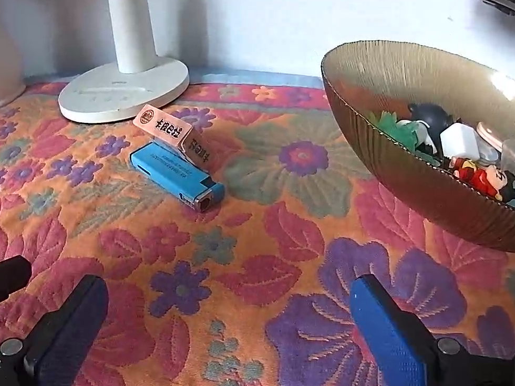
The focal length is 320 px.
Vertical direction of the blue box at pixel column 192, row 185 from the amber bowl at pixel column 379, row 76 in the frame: down
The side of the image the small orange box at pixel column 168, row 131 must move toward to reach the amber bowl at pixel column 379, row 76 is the right.
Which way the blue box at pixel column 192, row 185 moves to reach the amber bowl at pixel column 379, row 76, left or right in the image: right.
